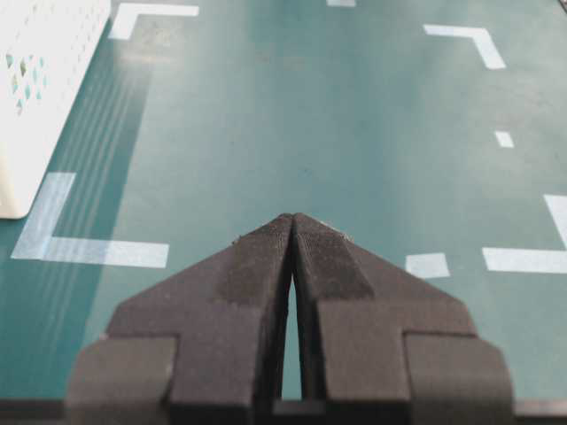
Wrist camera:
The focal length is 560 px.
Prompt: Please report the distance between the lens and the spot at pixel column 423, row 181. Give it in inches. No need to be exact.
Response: 15 in

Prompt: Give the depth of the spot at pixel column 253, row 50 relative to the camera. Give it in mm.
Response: 486 mm

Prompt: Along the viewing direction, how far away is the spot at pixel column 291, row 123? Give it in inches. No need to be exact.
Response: 17 in

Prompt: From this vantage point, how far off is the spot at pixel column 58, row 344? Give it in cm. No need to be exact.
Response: 28 cm

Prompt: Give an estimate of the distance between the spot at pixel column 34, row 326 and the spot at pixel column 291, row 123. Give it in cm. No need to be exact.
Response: 23 cm

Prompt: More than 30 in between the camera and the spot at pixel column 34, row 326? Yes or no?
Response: No

